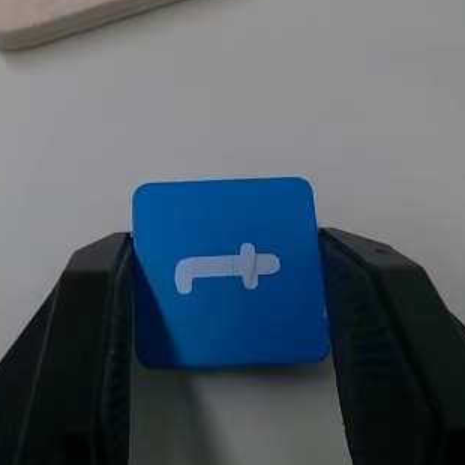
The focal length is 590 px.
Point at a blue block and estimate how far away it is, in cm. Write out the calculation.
Location: (228, 284)
Edge pixels: (226, 180), (233, 366)
Size in the image = √((233 − 226)² + (366 − 180)²) = 186 px
True size ≈ 3.0 cm
Depth = focal length × true size ÷ size in the image = 590 × 3.0 ÷ 186 = 9.5 cm
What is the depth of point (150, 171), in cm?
12.3
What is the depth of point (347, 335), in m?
0.08
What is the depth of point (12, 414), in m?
0.06
